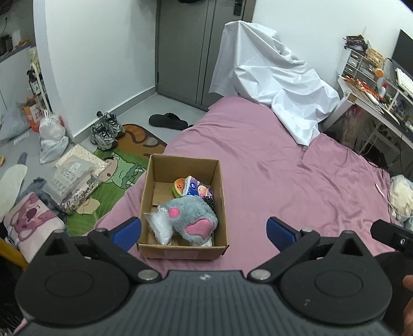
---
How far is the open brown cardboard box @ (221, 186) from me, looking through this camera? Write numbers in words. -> Thirty-seven centimetres
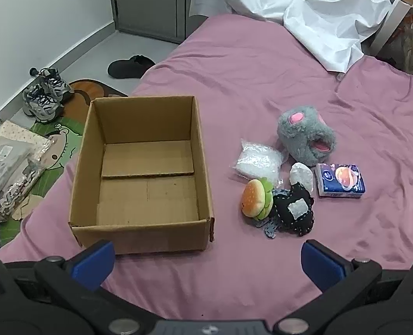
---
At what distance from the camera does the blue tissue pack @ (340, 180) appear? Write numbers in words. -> Thirty-eight centimetres
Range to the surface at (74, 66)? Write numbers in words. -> One hundred thirty-four centimetres
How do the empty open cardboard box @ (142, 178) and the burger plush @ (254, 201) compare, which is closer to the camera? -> The burger plush
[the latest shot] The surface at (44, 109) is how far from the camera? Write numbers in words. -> One hundred four centimetres
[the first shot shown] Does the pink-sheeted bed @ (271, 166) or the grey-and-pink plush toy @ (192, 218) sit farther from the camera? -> The pink-sheeted bed
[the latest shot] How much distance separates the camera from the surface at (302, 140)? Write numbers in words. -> Thirty-nine centimetres
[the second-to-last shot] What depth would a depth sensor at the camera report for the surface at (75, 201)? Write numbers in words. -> Seventy-nine centimetres
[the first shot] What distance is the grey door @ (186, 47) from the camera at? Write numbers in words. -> One hundred twenty-one centimetres
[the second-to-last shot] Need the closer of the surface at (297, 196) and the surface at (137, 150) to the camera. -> The surface at (297, 196)
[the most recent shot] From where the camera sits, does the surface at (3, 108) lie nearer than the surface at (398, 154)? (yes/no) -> No
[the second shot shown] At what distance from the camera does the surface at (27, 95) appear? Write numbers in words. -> One hundred four centimetres
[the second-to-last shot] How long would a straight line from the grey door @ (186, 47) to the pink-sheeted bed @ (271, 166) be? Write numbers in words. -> One hundred eighteen centimetres
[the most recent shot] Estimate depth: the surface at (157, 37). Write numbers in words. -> One hundred fifty centimetres
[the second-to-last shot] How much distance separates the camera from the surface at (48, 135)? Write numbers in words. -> Eighty-nine centimetres
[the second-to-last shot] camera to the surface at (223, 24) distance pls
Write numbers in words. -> Ninety-seven centimetres
